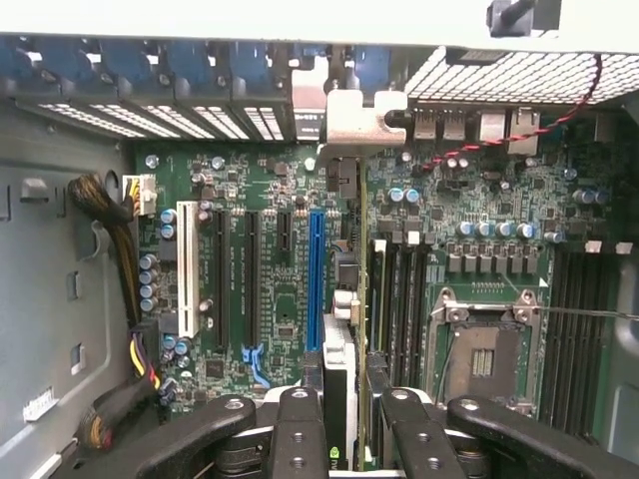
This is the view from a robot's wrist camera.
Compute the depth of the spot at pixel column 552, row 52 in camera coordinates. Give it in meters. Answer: about 0.104 meters
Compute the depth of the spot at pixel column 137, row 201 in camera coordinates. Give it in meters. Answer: about 0.226 meters
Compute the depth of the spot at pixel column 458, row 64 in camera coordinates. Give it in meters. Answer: about 0.125 meters
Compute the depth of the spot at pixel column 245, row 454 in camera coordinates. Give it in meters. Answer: about 0.093 meters
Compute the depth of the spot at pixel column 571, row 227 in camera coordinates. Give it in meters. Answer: about 0.255 meters
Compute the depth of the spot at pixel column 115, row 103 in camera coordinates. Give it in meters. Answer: about 0.149 meters
